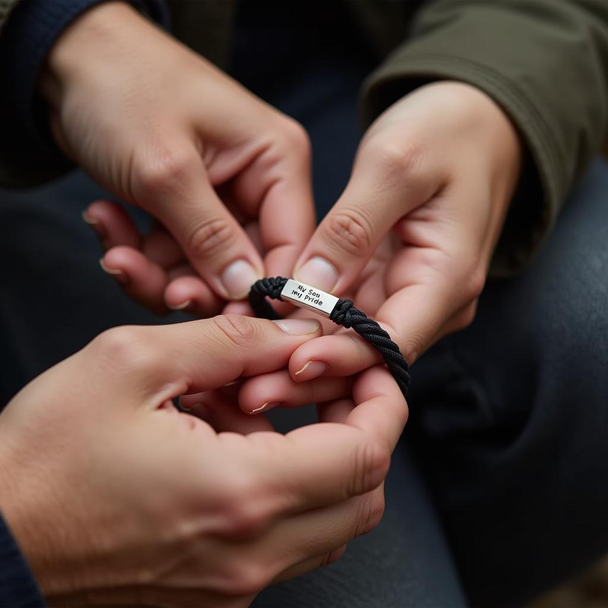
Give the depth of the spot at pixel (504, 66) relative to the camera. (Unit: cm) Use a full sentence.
Seen from the camera, the spot at pixel (504, 66) lies at a depth of 53.3 cm.
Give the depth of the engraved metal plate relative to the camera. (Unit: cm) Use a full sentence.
Seen from the camera, the engraved metal plate lies at a depth of 46.9 cm.
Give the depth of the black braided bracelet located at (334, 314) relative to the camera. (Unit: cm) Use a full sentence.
Seen from the camera, the black braided bracelet located at (334, 314) lies at a depth of 46.3 cm.
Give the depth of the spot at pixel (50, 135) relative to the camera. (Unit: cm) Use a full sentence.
Seen from the camera, the spot at pixel (50, 135) lies at a depth of 56.8 cm.
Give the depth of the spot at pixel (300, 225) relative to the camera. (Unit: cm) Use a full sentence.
Seen from the camera, the spot at pixel (300, 225) lies at a depth of 52.7 cm.
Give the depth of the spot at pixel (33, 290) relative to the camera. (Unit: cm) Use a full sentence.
Seen from the camera, the spot at pixel (33, 290) lies at a depth of 55.9 cm.
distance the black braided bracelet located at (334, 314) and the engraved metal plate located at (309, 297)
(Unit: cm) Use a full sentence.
The segment joining the black braided bracelet located at (334, 314) and the engraved metal plate located at (309, 297) has a length of 1.6 cm.
